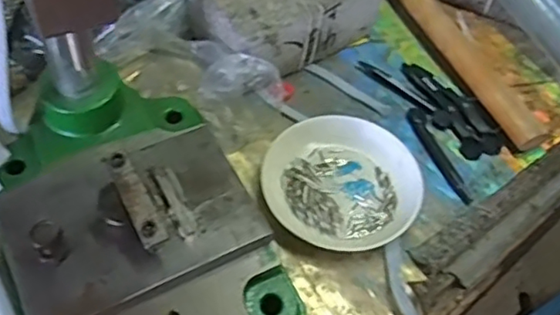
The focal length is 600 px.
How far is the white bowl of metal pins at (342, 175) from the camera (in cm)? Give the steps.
Edges: (260, 182), (424, 182)
Actual size ≈ 12.7 cm
Size in the image = 424 - 260 = 164 px
Distance = focal length × actual size / size in the image = 600 × 12.7 / 164 = 46.5 cm
